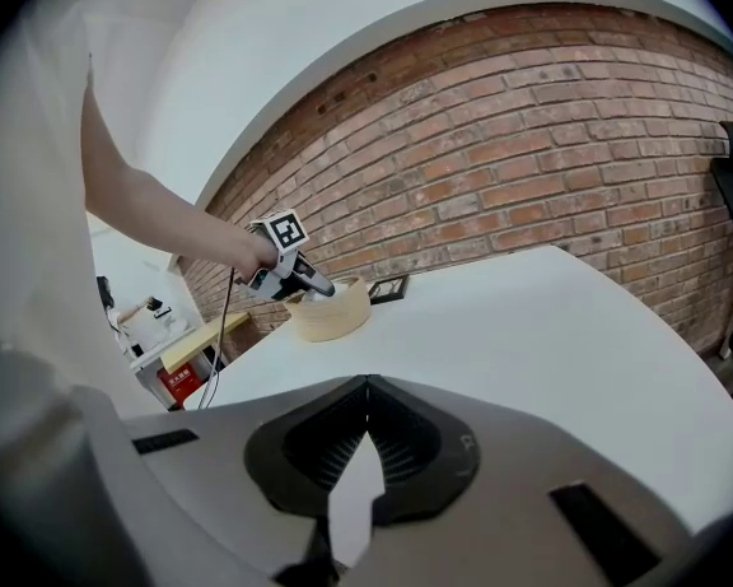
### Estimate the true distance between point x=376, y=346 and point x=354, y=213. A rough figure will do.
45 cm

### Need the closer of point x=354, y=213 and the basket @ x=330, y=311 to the camera.
The basket @ x=330, y=311

### Am I right that point x=303, y=131 is closer to the camera than point x=376, y=346, or not? (yes/no)
No

### Say the depth of point x=325, y=119. A rough figure will do.
48 cm

### Tell me the distance from the viewpoint to point x=410, y=115. A rough figure will do.
39 cm

### Estimate the depth separation of point x=271, y=312 relative to point x=261, y=234. A rough figure will do.
73 cm

### Between the basket @ x=330, y=311 and point x=271, y=312, how far is it? A rough figure will do.
82 cm

